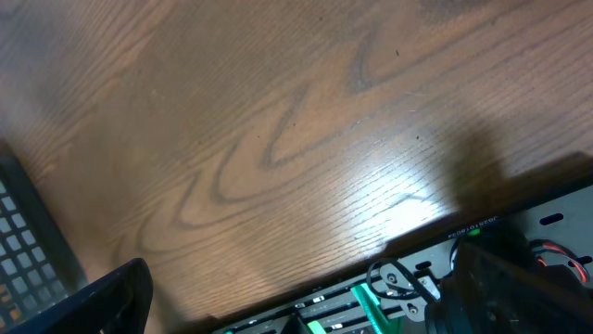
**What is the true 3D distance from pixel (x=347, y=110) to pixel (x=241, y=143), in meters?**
0.139 m

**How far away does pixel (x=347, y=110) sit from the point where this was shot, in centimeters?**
31.2 cm

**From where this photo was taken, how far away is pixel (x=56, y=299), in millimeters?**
542 mm

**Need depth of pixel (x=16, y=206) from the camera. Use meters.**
0.557 m

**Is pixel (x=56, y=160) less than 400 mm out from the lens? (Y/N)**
N

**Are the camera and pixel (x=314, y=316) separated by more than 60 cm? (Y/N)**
N

